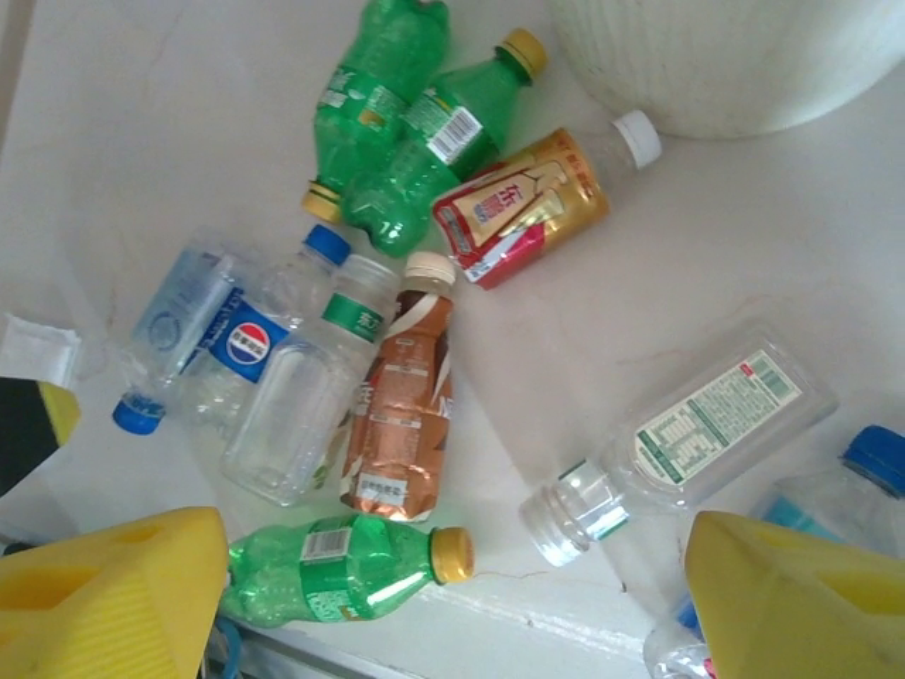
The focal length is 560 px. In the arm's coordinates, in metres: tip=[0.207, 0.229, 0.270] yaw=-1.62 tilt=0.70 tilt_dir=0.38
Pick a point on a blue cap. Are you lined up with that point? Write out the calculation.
Blue cap: at (874, 453)
Going straight down, the gripper lands at: (588, 463)
Offset right in the picture: about 0.129 m
Offset up in the picture: about 0.008 m
Picture right, in the arm's axes = (cos(yaw), sin(yaw)) = (cos(-1.62), sin(-1.62)) = (-0.049, -0.999)
Picture up, in the arm's axes = (-sin(yaw), cos(yaw)) = (0.999, -0.049)
Move = offset right * picture right + offset up * picture up = 0.129 * (-0.049, -0.999) + 0.008 * (0.999, -0.049) = (0.002, -0.129) m
Goal = tip + move = (0.207, 0.229) + (0.002, -0.129) = (0.209, 0.100) m
Distance to move = sqrt(0.002^2 + (-0.129)^2) = 0.129 m
Lined up (within 0.02 m)? 0.129 >= 0.02, so no
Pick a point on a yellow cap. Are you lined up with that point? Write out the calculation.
Yellow cap: at (450, 543)
Going straight down, the gripper lands at: (588, 463)
Offset right in the picture: about -0.078 m
Offset up in the picture: about -0.047 m
Picture right, in the arm's axes = (cos(yaw), sin(yaw)) = (cos(-1.62), sin(-1.62)) = (-0.049, -0.999)
Picture up, in the arm's axes = (-sin(yaw), cos(yaw)) = (0.999, -0.049)
Move = offset right * picture right + offset up * picture up = -0.078 * (-0.049, -0.999) + (-0.047) * (0.999, -0.049) = (-0.043, 0.080) m
Goal = tip + move = (0.207, 0.229) + (-0.043, 0.080) = (0.164, 0.309) m
Distance to move = sqrt((-0.043)^2 + 0.080^2) = 0.091 m
Lined up (within 0.02 m)? 0.091 >= 0.02, so no
